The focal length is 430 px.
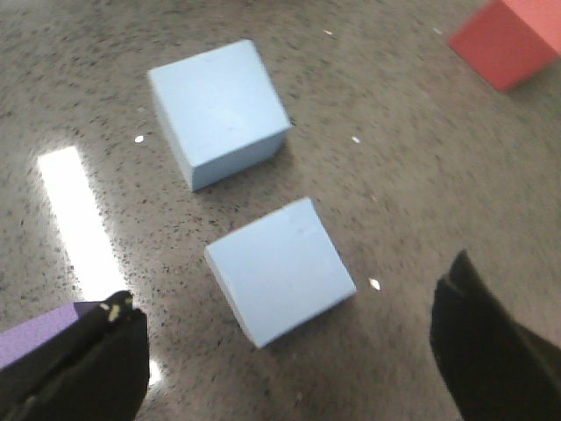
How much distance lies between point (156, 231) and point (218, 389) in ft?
0.34

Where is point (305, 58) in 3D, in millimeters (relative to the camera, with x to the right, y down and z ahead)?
(20, -104, 316)

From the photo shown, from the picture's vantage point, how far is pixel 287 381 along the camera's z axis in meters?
0.27

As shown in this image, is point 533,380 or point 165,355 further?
point 165,355

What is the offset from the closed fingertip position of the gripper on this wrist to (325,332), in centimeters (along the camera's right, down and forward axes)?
(2.8, 5.3, 16.3)

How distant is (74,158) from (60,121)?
0.03 metres

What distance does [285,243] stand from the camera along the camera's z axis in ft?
0.74

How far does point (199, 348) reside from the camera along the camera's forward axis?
26.4cm

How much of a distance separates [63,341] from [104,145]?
211 millimetres

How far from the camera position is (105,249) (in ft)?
0.87

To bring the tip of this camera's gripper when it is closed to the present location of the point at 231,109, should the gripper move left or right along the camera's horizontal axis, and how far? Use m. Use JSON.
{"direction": "left", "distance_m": 0.028}

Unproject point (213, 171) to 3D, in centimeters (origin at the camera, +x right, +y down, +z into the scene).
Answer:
(-3.8, -1.7, 25.4)

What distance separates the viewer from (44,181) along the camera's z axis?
0.27 m

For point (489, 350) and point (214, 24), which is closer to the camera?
point (489, 350)

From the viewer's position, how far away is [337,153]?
30.6cm

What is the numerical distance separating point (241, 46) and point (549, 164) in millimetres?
256

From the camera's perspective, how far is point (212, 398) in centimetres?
26.0

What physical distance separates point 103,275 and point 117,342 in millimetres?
177

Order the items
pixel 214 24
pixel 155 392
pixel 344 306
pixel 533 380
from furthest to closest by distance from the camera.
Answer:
pixel 214 24 > pixel 344 306 > pixel 155 392 > pixel 533 380

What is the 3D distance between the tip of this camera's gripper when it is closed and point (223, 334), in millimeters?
163

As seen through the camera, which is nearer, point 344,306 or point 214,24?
point 344,306

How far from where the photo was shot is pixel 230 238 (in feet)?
0.72

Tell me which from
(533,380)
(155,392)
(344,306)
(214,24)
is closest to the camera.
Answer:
(533,380)

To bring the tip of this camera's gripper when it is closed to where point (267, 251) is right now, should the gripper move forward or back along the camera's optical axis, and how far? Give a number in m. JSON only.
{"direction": "forward", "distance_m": 0.107}

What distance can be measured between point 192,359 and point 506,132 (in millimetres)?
282

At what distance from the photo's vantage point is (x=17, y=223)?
0.26 m

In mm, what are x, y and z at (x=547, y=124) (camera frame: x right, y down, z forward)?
(213, -60, 344)
